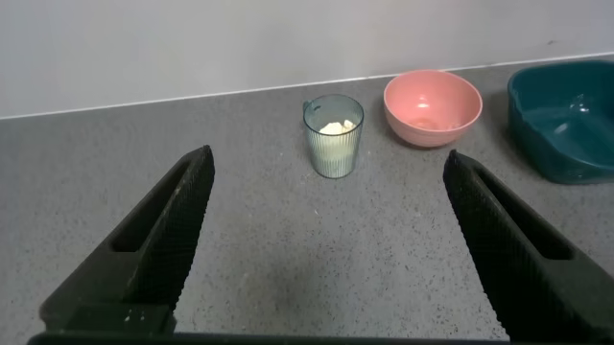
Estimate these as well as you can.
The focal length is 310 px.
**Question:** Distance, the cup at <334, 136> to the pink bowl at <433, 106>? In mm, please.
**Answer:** 237

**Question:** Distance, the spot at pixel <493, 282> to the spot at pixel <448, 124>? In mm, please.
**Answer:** 487

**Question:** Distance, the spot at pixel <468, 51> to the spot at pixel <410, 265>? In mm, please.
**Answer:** 460

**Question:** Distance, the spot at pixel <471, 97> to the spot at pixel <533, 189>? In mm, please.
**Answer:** 164

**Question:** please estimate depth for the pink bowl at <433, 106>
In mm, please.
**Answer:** 537

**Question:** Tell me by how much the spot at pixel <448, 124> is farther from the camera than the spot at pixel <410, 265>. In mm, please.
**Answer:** 121

